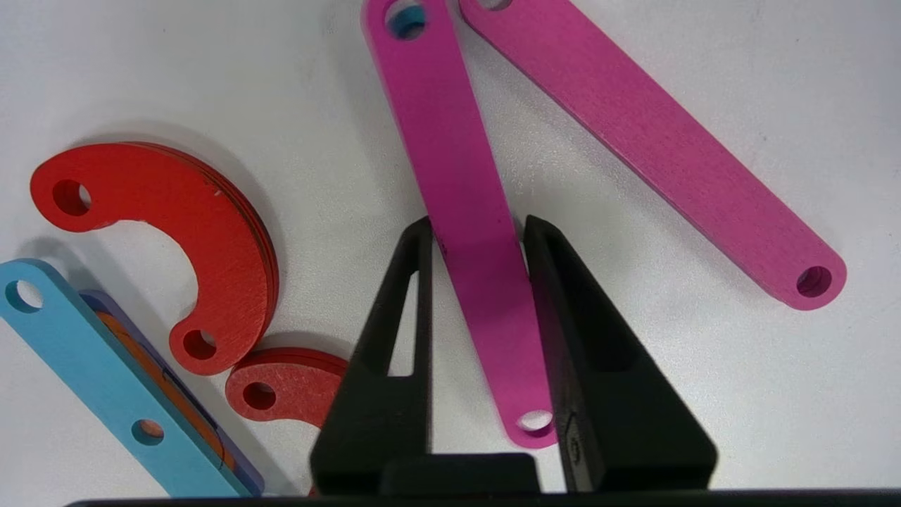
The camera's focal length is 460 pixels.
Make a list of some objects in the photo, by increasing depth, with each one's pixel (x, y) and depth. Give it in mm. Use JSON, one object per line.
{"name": "red curved piece", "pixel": [229, 250], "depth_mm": 121}
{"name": "light blue flat bar", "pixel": [67, 335], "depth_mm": 125}
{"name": "purple flat bar", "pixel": [97, 300], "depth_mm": 131}
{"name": "red curved piece", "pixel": [295, 384], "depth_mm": 133}

